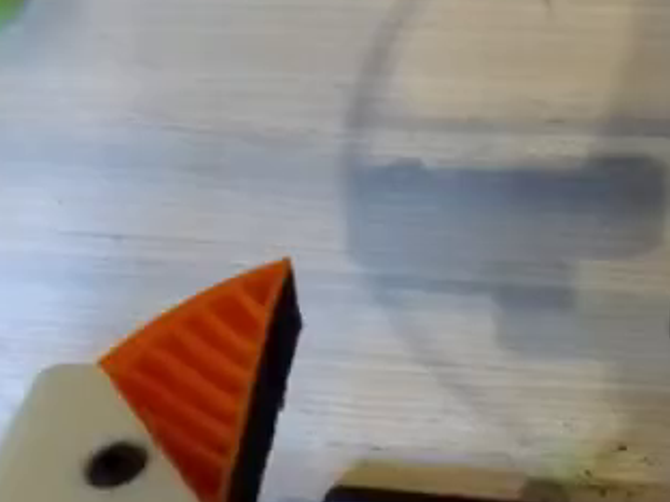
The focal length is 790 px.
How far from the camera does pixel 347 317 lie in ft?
1.00

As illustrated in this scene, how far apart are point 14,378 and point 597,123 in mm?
262

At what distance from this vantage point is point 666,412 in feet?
0.93

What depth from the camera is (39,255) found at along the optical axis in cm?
33.2

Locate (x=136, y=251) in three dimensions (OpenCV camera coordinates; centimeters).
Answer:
(-7.4, 0.0, 32.0)

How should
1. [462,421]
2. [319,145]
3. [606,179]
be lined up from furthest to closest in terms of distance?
1. [462,421]
2. [319,145]
3. [606,179]

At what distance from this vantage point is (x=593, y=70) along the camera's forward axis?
0.25 metres

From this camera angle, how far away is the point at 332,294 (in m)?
0.30

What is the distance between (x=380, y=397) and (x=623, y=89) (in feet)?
0.50

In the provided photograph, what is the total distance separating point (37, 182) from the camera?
12.61 inches

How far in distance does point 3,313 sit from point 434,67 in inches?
8.06

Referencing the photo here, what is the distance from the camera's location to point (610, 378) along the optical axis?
0.28 meters

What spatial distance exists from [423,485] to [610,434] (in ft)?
0.27

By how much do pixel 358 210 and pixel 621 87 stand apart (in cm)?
10.2

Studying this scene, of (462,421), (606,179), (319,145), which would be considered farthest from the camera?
(462,421)

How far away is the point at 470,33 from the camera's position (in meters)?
0.26

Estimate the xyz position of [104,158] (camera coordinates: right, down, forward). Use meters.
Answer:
(-0.082, -0.034, 0.309)

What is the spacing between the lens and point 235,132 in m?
0.29

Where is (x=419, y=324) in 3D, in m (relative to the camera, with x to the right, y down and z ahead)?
(0.032, 0.028, 0.299)

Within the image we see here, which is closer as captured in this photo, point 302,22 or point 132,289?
point 302,22

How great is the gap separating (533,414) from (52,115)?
0.688 feet

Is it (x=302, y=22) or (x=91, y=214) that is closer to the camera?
(x=302, y=22)
